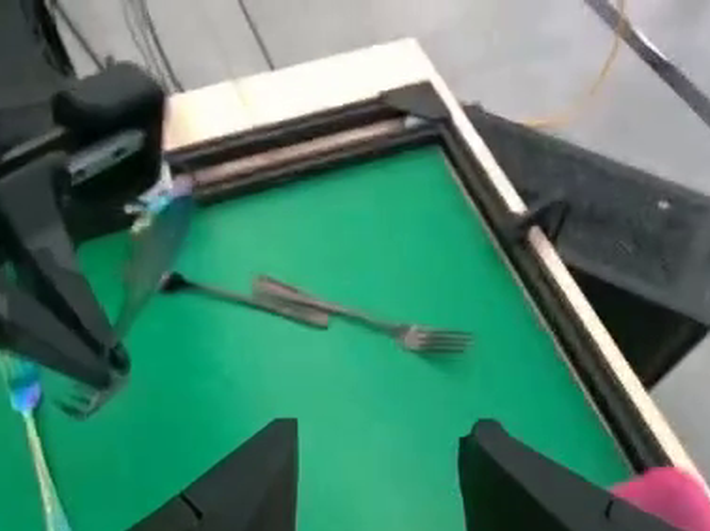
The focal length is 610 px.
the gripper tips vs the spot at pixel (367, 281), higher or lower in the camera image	Lower.
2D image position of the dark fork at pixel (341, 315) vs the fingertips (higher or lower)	Higher.
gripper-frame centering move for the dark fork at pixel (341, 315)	Right 0.7 centimeters, down 11.4 centimeters.
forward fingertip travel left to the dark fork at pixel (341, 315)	42.7 centimeters.
